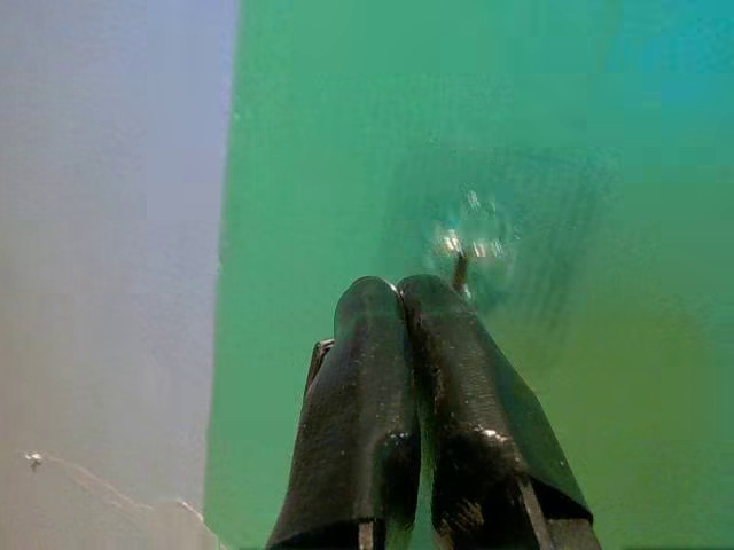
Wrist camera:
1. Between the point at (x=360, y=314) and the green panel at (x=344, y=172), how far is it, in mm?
80 millimetres
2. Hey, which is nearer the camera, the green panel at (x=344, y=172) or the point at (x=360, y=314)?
the point at (x=360, y=314)
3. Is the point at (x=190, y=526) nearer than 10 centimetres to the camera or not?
no
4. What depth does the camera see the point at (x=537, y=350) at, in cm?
12.7 centimetres
